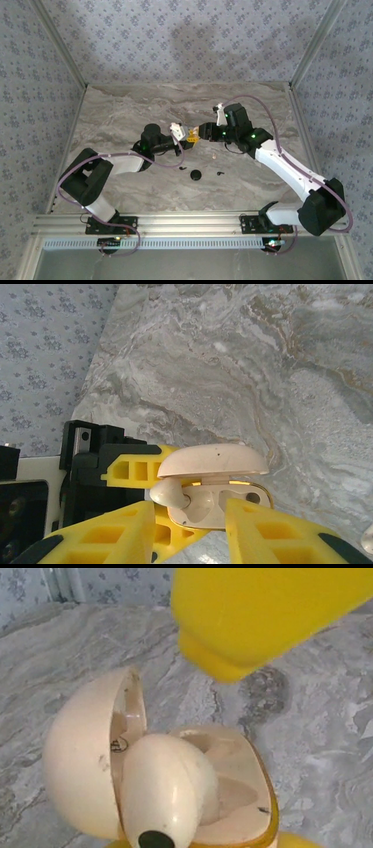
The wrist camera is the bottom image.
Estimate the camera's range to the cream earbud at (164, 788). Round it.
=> Its depth is about 6 cm.
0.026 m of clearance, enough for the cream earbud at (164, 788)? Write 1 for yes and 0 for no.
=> 1
